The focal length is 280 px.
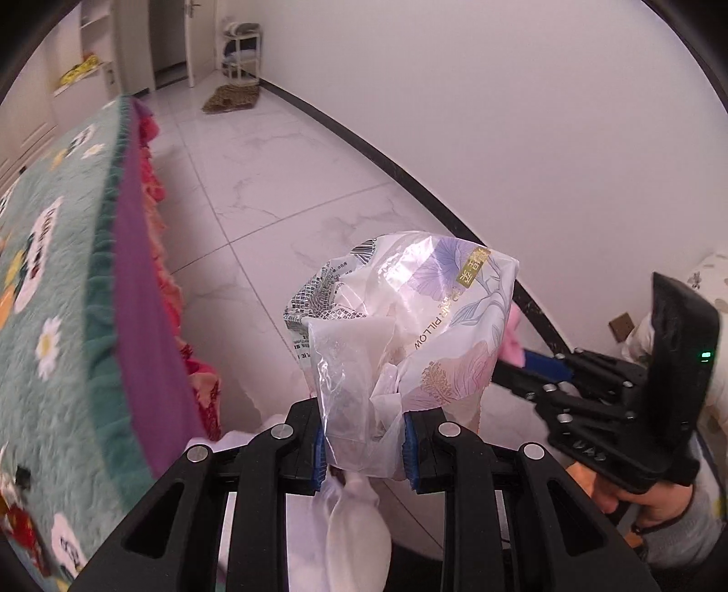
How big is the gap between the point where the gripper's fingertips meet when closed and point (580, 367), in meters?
0.147

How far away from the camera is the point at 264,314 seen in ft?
2.554

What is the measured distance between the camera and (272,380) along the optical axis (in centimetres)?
69.6

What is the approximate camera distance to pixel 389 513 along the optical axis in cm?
58.2

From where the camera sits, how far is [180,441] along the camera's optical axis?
0.230 m

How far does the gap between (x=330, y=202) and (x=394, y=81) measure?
609 mm

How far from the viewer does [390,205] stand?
42.97 inches

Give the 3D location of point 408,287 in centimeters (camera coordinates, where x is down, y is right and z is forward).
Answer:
(-1.0, 1.9, 11.1)

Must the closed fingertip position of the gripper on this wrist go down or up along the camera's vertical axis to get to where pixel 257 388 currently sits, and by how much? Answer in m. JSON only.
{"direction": "down", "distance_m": 0.162}

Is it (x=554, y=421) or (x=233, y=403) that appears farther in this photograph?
(x=233, y=403)

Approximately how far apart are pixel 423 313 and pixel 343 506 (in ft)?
0.547

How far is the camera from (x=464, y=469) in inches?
2.35

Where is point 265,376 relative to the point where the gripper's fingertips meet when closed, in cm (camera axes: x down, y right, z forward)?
(13.2, -25.7, 56.8)

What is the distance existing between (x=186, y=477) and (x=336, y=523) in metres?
0.156

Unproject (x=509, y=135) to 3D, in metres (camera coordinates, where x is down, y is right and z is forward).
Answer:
(-0.568, 0.472, 0.673)

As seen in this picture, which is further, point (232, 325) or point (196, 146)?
point (196, 146)

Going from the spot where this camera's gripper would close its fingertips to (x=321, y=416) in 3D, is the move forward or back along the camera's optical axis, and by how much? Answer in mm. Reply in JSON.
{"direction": "back", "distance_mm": 45}

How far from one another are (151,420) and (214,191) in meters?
1.088

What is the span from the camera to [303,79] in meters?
1.257

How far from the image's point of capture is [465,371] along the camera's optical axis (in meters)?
0.092

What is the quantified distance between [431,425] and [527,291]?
104.1 centimetres

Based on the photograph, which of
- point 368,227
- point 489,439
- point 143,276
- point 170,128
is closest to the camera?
point 143,276

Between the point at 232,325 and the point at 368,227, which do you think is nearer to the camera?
the point at 232,325

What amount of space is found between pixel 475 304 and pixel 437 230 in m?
1.054

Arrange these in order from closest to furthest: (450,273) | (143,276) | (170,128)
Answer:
1. (450,273)
2. (143,276)
3. (170,128)

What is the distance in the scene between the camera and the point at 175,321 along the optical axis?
0.520 metres

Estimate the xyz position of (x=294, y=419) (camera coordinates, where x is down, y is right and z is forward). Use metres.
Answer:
(0.034, -0.022, 0.084)
